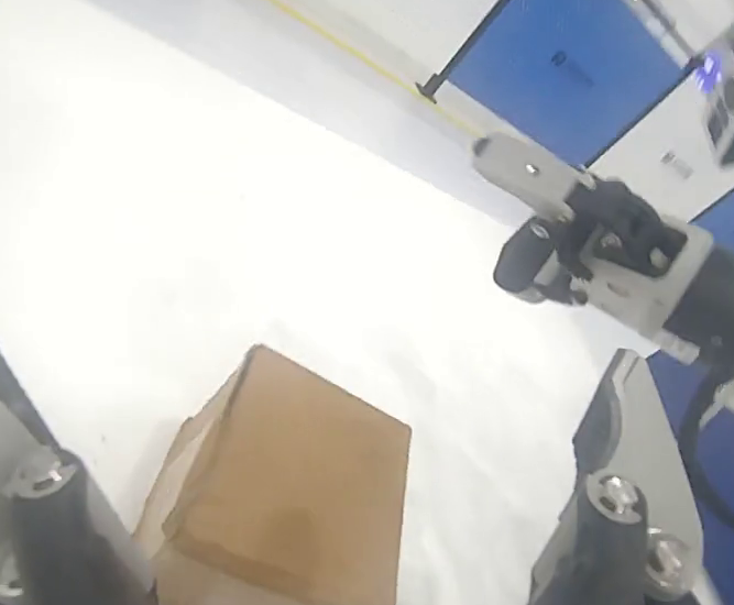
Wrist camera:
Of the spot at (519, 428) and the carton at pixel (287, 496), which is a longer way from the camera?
The spot at (519, 428).
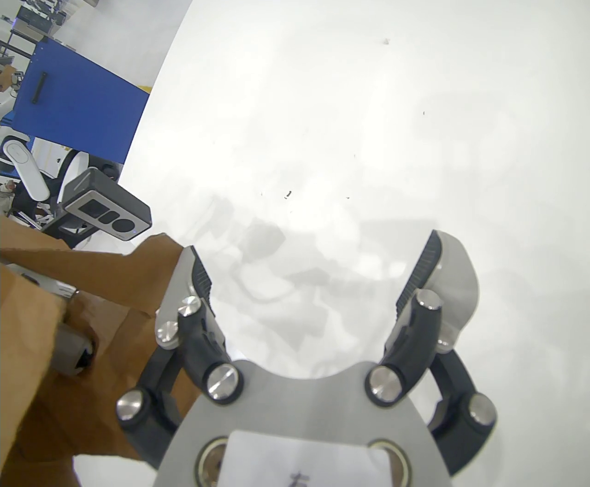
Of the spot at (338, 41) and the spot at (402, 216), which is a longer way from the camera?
The spot at (338, 41).
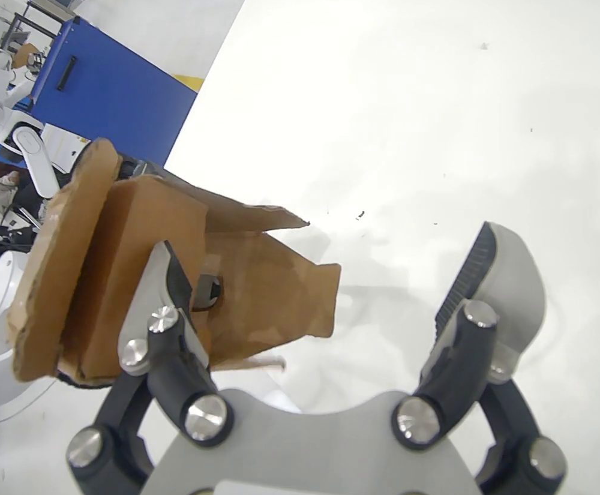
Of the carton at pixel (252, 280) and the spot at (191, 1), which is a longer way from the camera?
The spot at (191, 1).
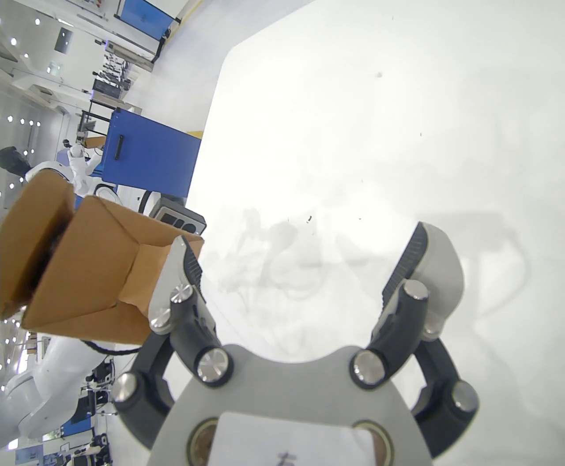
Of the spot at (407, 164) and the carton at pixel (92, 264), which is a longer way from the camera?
The spot at (407, 164).
